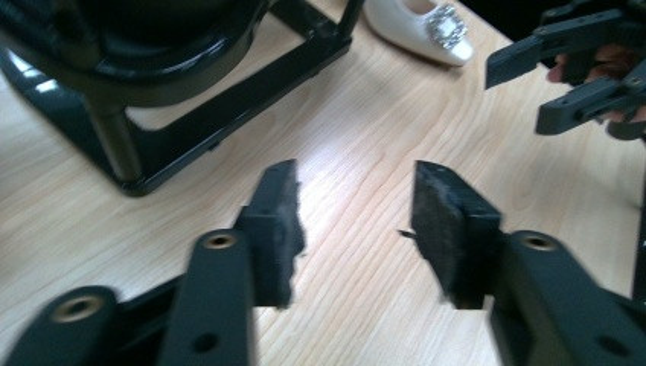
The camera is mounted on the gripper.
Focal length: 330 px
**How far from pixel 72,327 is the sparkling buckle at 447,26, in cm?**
41.0

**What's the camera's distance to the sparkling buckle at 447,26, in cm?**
36.5

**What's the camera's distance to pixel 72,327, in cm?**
5.4

